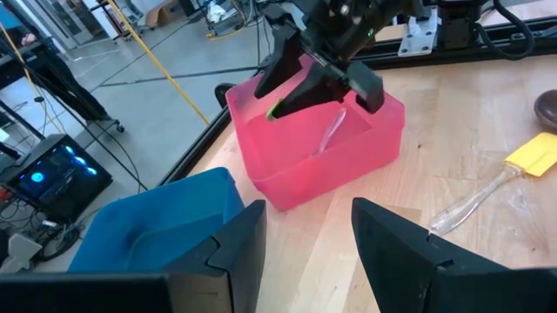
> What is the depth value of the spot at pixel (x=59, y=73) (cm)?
272
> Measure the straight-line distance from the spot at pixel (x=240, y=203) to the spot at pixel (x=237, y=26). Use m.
4.44
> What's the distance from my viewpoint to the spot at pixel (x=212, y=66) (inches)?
134
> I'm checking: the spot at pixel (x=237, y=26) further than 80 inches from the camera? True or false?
true
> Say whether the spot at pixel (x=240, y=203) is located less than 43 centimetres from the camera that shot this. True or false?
true
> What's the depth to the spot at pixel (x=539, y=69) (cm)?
36
